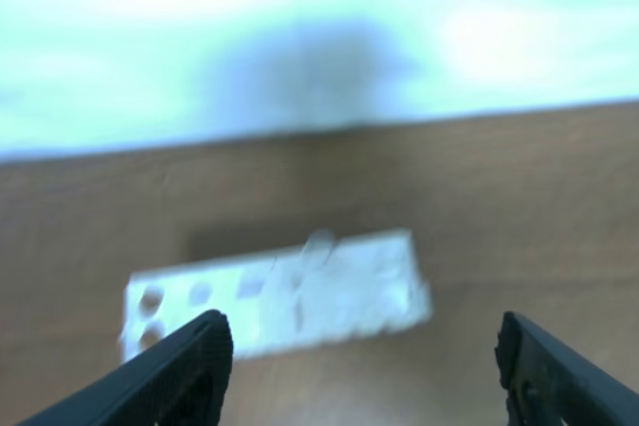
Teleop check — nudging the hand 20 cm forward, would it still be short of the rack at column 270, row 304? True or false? False.
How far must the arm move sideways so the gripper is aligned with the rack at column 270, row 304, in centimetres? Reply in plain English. With respect to the gripper tips, the lateral displacement of the rack at column 270, row 304 is 6.4 cm left.
